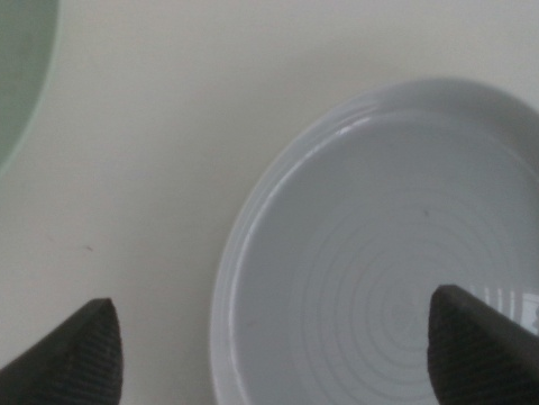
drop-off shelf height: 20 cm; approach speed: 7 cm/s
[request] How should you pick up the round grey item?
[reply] Grip it gently by its raised rim and keep it level as you lift.
[request] left/right distance from the fingertips to the pale grey bowl at (419,249)
Tell me briefly.
[reply] 0.063 meters right.
[request] What depth would a depth sensor at the camera report for the pale grey bowl at (419,249)? Answer in a sentence.
[reply] It's 0.215 meters away.
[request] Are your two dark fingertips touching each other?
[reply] No, they're apart.
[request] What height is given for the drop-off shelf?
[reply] 20 cm
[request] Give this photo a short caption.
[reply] Grey dish below a gripper
